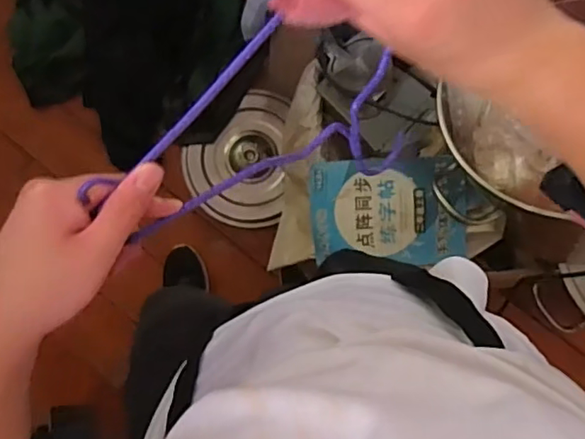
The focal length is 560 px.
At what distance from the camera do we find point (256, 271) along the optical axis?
56.45 inches

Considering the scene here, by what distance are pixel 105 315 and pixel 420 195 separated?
2.541ft

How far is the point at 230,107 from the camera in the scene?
4.790 feet

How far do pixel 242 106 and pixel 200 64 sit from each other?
15.6 cm

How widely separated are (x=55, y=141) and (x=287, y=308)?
1.170m

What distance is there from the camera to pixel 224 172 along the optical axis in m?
1.460

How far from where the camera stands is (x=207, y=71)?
1.452m

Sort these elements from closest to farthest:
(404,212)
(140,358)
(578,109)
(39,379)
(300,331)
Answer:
(578,109), (300,331), (140,358), (404,212), (39,379)

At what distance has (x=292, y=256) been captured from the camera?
47.66 inches

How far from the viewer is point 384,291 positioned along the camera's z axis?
1.626ft

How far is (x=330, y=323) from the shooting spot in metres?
0.427

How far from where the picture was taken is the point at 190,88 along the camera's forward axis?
4.736ft

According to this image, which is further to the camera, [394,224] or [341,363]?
[394,224]

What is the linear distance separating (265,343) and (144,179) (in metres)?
0.164

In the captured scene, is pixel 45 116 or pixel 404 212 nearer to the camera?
pixel 404 212

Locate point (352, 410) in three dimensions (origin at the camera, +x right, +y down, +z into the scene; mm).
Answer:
(31, 100, 309)

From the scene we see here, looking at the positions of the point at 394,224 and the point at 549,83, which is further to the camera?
the point at 394,224

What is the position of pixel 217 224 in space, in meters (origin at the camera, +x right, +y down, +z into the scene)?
(-0.192, 0.012, 1.433)

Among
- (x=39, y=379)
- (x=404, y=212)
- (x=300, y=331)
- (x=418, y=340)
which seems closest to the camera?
(x=418, y=340)

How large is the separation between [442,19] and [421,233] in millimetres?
823

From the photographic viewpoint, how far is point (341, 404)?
0.316m

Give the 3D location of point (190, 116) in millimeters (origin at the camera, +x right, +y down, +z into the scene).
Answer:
(-65, -66, 351)

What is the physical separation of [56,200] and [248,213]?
1.110m
